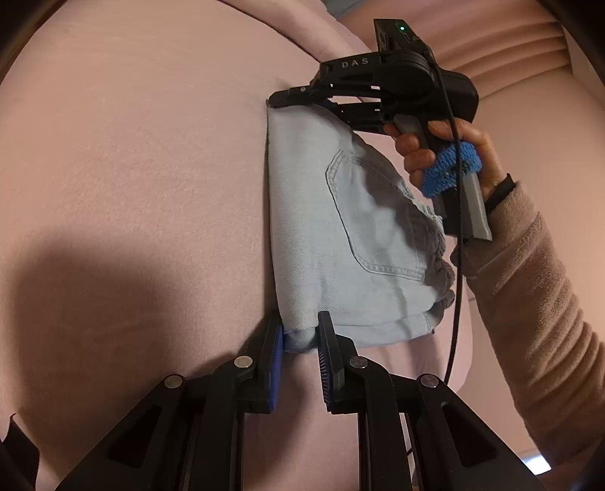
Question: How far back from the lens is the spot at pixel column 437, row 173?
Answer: 13.9 centimetres

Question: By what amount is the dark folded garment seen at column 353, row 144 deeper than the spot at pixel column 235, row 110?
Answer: I'd need a view that shows the dark folded garment, and this one doesn't.

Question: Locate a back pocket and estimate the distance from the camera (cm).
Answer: column 373, row 219, 17.1 centimetres

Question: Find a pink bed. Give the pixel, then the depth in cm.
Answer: column 132, row 170, 7.6 centimetres

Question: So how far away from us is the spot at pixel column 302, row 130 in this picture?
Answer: 15.2 centimetres

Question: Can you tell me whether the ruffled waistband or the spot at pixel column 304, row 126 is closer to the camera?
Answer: the spot at pixel column 304, row 126

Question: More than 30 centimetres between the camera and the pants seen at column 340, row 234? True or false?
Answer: false

